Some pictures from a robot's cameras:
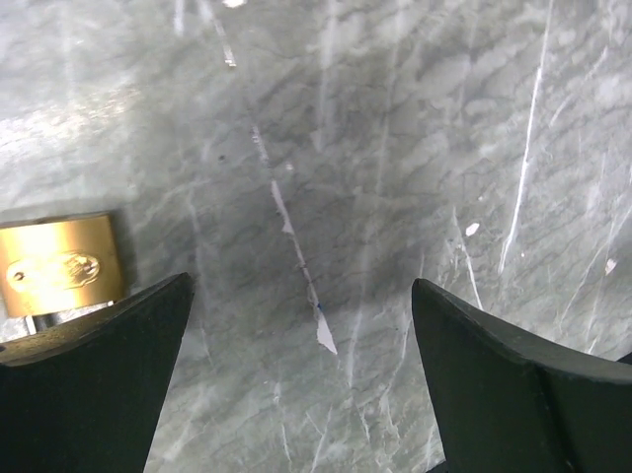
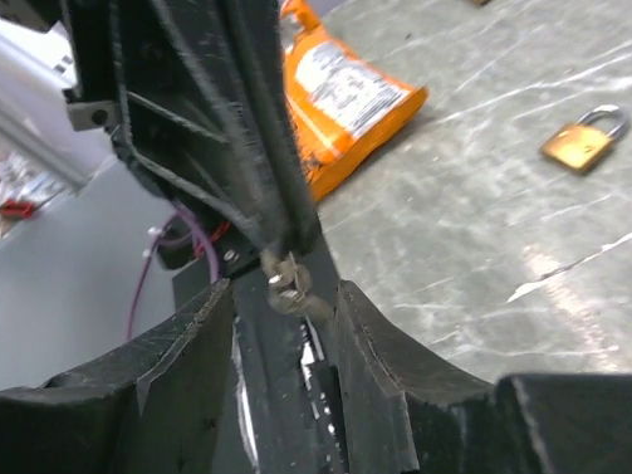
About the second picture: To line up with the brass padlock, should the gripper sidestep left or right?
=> right
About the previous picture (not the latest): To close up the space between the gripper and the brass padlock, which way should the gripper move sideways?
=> left
